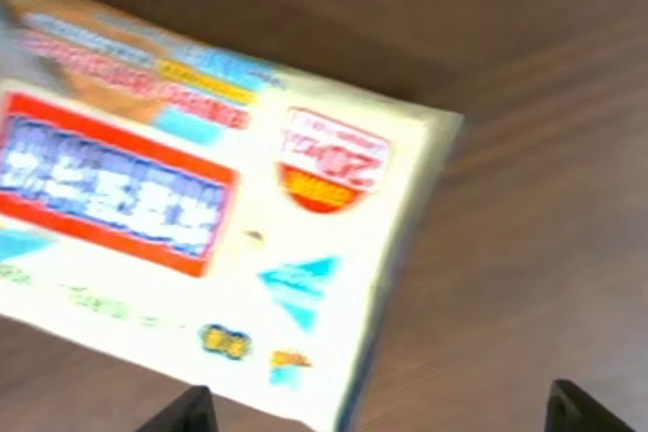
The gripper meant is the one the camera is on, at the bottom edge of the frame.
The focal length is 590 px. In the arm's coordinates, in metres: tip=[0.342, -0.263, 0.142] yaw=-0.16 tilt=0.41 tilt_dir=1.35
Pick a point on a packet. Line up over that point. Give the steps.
Packet: pixel (134, 188)
Where the gripper would land: (373, 283)
Gap right in the image ≈ -0.085 m
Gap up in the image ≈ 0.035 m
Image right, in the arm's axes = (cos(yaw), sin(yaw)) = (cos(-0.16), sin(-0.16)) = (0.987, -0.159)
Image up, in the arm's axes = (-sin(yaw), cos(yaw)) = (0.159, 0.987)
Move = gap right · image right + gap up · image up = -0.085 · (0.987, -0.159) + 0.035 · (0.159, 0.987) = (-0.078, 0.048) m
New position = tip + move = (0.342, -0.263) + (-0.078, 0.048) = (0.264, -0.215) m
Distance to move = √((-0.078)² + 0.048²) = 0.092 m
Lined up already (within 0.02 m)? 0.092 ≥ 0.02, so no
